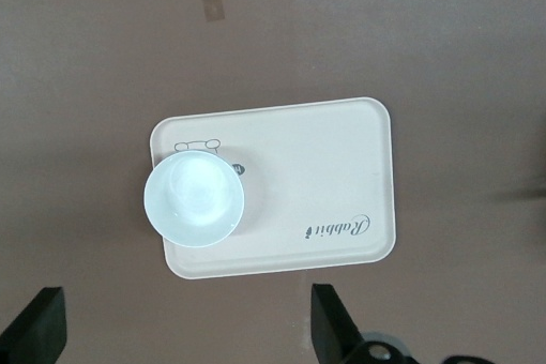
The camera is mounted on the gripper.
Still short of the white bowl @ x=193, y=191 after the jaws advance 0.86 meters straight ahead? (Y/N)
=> N.
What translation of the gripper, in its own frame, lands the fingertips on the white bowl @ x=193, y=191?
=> Left 0.020 meters; down 0.039 meters; forward 0.363 meters.
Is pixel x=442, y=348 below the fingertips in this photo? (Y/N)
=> Y.
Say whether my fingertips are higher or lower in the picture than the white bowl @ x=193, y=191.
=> Lower.
